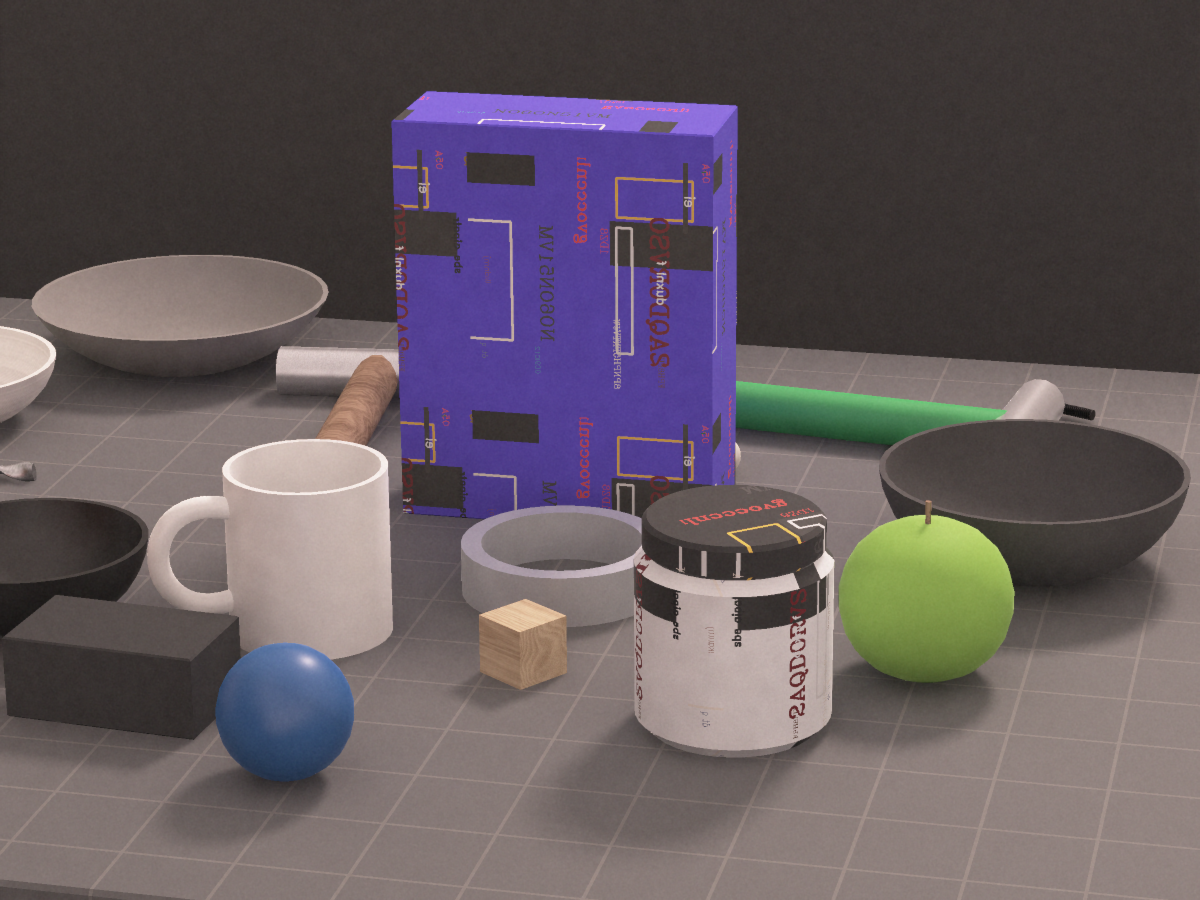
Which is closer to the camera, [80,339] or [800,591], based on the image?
[800,591]

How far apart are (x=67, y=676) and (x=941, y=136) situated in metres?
0.874

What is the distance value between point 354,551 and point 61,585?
131mm

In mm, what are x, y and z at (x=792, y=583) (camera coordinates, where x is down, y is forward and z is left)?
(55, 1377, -79)

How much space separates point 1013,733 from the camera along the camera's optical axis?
142.0cm

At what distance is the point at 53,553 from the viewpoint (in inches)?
62.36

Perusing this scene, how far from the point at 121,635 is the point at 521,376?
286 millimetres

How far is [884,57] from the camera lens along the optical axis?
6.937 feet

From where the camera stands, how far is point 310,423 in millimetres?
1806

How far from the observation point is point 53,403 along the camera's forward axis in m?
1.841

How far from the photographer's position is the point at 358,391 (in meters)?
1.776

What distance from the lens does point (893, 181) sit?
2.140m

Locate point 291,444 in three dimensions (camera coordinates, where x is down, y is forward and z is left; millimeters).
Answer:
(-3, 1539, 141)

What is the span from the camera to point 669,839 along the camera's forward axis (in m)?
1.327

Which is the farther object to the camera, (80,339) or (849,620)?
(80,339)

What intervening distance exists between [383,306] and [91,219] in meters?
0.211

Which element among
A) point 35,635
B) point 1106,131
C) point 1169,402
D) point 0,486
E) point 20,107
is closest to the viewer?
point 35,635
